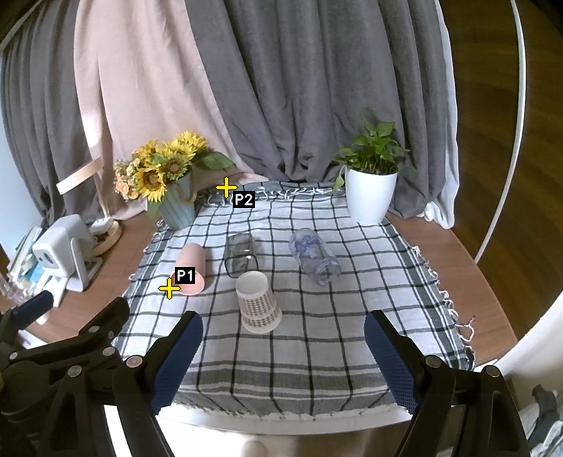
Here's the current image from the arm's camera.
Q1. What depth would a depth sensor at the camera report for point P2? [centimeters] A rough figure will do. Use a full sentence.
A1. Point P2 appears at a camera distance of 77 cm.

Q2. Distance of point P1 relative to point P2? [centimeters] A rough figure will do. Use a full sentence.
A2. The distance separating point P2 and point P1 is roughly 41 cm.

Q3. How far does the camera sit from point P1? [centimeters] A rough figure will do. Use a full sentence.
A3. Point P1 sits 47 cm from the camera.

